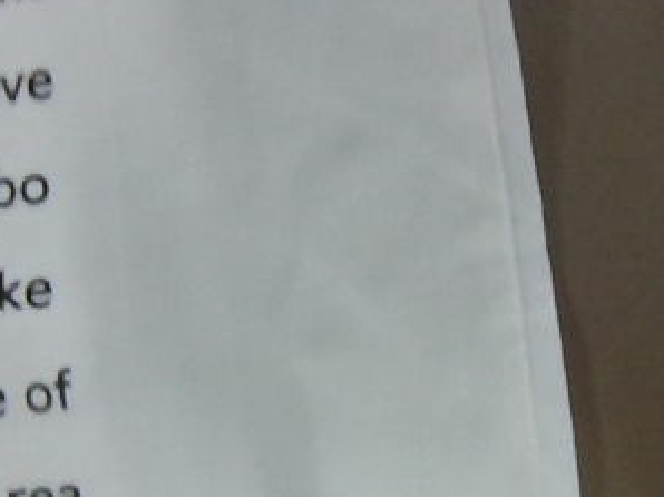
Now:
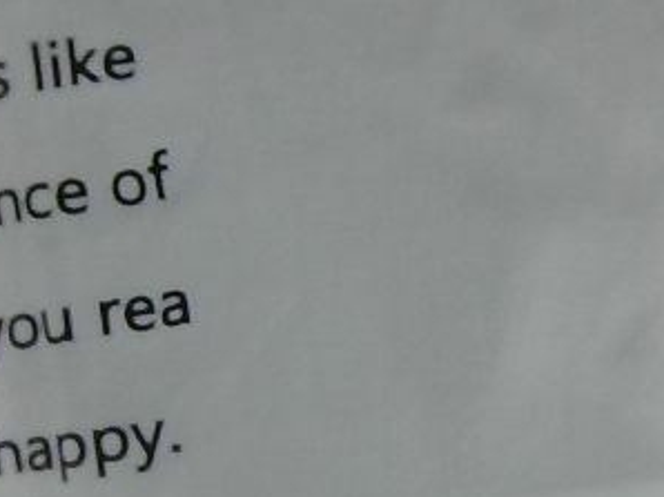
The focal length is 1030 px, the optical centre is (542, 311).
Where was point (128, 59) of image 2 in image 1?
[45, 290]
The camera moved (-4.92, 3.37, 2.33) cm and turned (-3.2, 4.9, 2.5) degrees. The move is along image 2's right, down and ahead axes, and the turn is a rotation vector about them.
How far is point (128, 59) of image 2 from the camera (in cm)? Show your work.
Match in image 1: (45, 290)
Lens distortion: small
Without the rotation = (45, 290) rotated by (3.2, -4.9, -2.5) degrees = (-72, 255)
Disparity in x = -72 - 128 = -200 px
Pixels from centre = -72 - 542 = -614 px
Depth = (focal length * move right - pixels from centre * move ahead) / disparity = (1030 * (-4.92) - (-614) * 2.33) / (-200) = (-5067.6 - (-1430.62)) / (-200) = -3636.98 / (-200) = 18.2 cm
